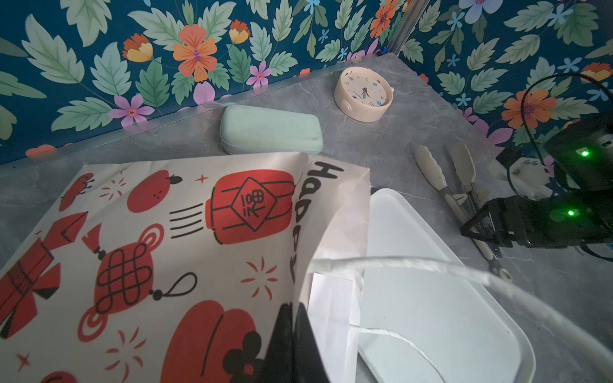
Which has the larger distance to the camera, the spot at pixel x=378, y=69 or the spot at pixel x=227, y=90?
The spot at pixel x=378, y=69

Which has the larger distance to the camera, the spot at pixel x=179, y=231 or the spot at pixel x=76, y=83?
The spot at pixel x=76, y=83

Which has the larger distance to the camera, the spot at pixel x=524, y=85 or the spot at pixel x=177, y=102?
The spot at pixel x=524, y=85

